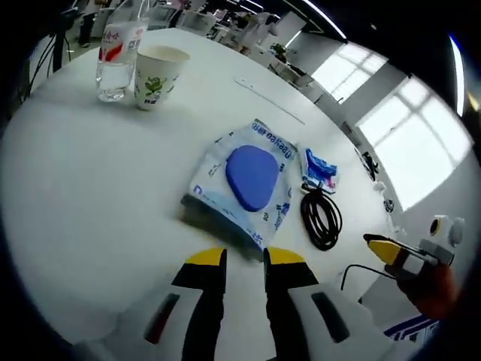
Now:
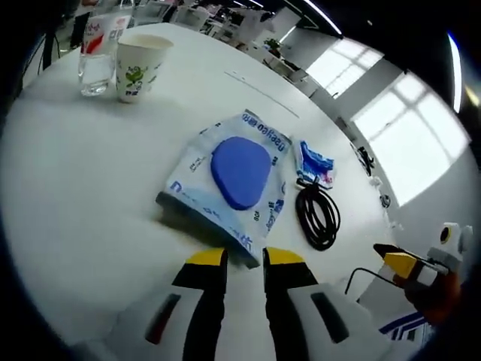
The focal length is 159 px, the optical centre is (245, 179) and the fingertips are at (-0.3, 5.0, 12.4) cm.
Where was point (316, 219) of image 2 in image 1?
[319, 221]
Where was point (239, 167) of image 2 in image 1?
[250, 173]
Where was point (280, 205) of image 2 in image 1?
[287, 208]
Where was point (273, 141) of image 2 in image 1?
[281, 148]
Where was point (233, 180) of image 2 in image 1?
[245, 184]
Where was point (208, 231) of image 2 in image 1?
[228, 230]
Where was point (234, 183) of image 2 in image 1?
[247, 188]
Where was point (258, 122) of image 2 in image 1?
[267, 131]
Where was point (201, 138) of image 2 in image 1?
[216, 147]
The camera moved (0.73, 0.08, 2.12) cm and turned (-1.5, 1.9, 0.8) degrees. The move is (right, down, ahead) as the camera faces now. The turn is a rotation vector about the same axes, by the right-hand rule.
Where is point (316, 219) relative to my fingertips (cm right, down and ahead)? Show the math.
Same point in image 1: (319, 221)
Lens distortion: small
Corrected for the turn = (319, 221) rotated by (1.5, -1.9, -0.8) degrees = (313, 215)
Shift in y = 215 - 219 = -4 px, too small to triangulate
Estimated depth ≈ 22.4 cm
Right of the camera ≈ 11.1 cm
Down from the camera ≈ 6.2 cm
Offset = (right, down, depth) - fingertips = (11.1, 6.2, 22.4) - (-0.3, 5.0, 12.4) = (11.4, 1.2, 10.0) cm
Between the fingers? no
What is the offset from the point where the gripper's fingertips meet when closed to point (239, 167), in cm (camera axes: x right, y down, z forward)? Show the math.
Same point in image 1: (250, 173)
Lens distortion: small
Corrected for the turn = (250, 173) rotated by (1.5, -1.9, -0.8) degrees = (245, 169)
Shift in x = 245 - 239 = 6 px, too small to triangulate
Estimated depth ≈ 18.6 cm
Right of the camera = (x - centre x) * depth / focal length = (239 - 245) * 18.6 / 159 = -0.7 cm
Down from the camera = (y - centre y) * depth / focal length = (167 - 179) * 18.6 / 159 = -1.4 cm
Offset = (right, down, depth) - fingertips = (-0.7, -1.4, 18.6) - (-0.3, 5.0, 12.4) = (-0.4, -6.4, 6.2) cm
Between the fingers? no
